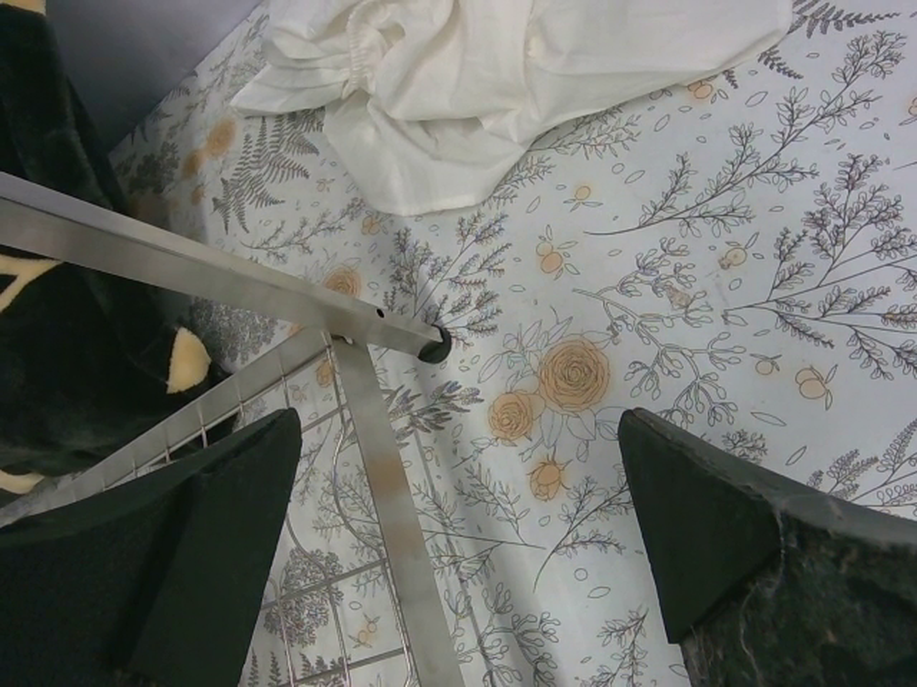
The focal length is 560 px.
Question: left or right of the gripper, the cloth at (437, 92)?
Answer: Left, that's it.

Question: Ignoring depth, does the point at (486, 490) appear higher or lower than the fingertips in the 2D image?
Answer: The point at (486, 490) is lower in the 2D image.

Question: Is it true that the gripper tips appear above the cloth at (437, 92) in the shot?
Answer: No.

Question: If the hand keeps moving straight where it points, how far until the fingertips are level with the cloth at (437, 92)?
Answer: Approx. 25.3 cm.

